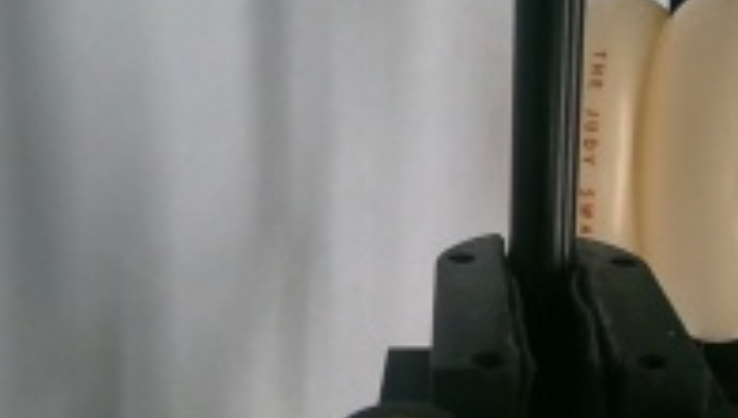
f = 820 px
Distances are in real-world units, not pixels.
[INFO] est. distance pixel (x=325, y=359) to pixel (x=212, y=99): 0.050 m
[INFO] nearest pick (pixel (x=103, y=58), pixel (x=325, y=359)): pixel (x=103, y=58)
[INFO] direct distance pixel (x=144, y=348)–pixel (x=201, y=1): 0.046 m
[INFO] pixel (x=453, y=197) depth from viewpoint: 0.185 m
